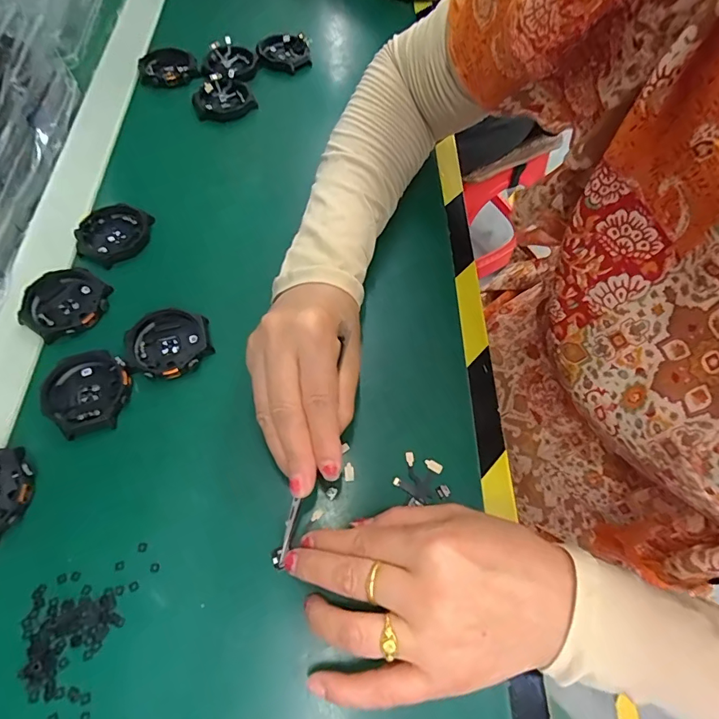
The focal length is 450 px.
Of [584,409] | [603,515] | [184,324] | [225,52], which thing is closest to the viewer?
[584,409]

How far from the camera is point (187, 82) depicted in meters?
0.430

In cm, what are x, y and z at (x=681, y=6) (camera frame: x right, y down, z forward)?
(12.7, -13.9, 17.5)

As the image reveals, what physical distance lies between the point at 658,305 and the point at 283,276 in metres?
0.214

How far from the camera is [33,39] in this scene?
1.151 ft

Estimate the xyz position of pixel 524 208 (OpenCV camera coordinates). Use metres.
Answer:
(0.111, -0.102, 0.300)

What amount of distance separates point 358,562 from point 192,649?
9.7cm

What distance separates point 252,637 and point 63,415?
6.75 inches

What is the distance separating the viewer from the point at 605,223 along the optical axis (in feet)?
0.770

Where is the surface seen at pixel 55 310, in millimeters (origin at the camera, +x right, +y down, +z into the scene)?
(-208, -34, 305)

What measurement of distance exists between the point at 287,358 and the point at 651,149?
0.666ft

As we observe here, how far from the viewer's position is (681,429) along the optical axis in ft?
0.701

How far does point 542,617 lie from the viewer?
0.197 m

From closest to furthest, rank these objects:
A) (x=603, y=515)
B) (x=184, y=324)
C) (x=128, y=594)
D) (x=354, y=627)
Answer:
1. (x=354, y=627)
2. (x=128, y=594)
3. (x=184, y=324)
4. (x=603, y=515)

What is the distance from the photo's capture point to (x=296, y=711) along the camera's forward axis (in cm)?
21.4

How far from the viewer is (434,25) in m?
0.301

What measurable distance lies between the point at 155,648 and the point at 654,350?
299 mm

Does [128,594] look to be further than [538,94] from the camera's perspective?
No

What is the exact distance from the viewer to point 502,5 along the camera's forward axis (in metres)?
0.247

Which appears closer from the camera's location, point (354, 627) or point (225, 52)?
point (354, 627)

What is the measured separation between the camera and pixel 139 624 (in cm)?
22.6

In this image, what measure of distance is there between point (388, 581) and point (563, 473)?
8.68 inches

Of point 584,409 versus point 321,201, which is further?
point 321,201
